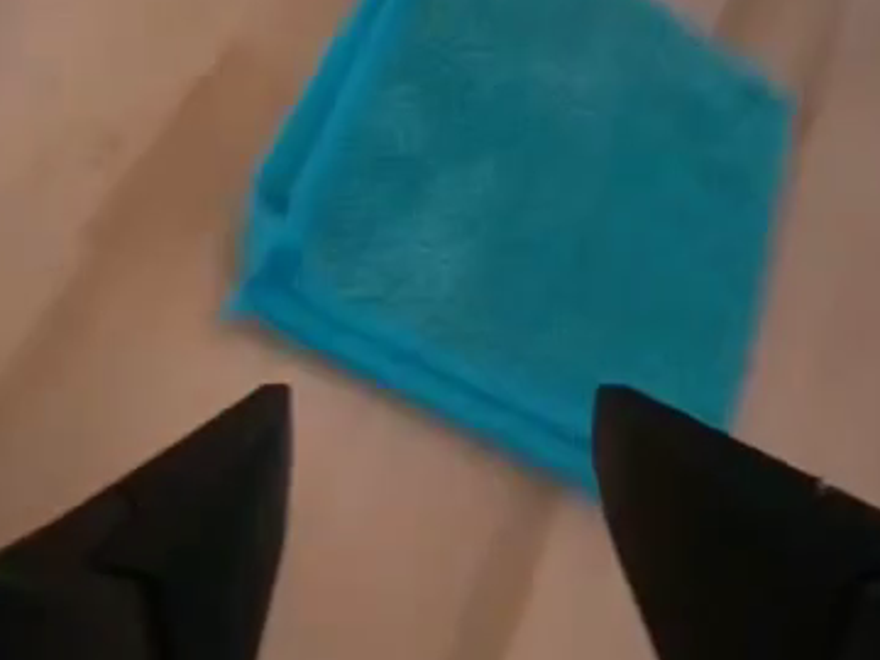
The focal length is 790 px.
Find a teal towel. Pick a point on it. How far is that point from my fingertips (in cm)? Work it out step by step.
Where the fingertips would meet: at (456, 427), depth: about 11.0 cm
Teal towel: at (519, 179), depth: about 23.3 cm
Forward = object depth - fingertip depth = 23.3 - 11.0 = 12.3 cm
Right of the fingertips: about 3.0 cm
Down from the fingertips: about -5.1 cm
Straight-line distance = sqrt(forward^2 + right^2 + down^2) = sqrt(12.3^2 + 3.0^2 + (-5.1)^2) = 13.6 cm
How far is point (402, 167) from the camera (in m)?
0.220
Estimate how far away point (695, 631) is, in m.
0.079
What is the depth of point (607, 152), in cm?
24.8
